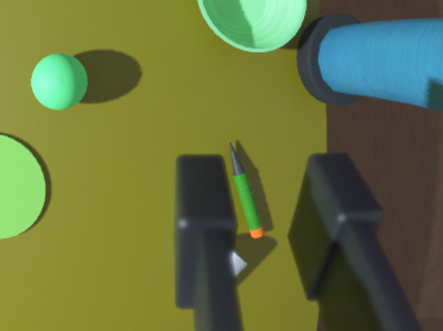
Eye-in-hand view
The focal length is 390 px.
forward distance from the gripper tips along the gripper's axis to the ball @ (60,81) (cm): 18.7
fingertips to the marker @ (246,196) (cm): 27.7
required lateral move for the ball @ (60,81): left
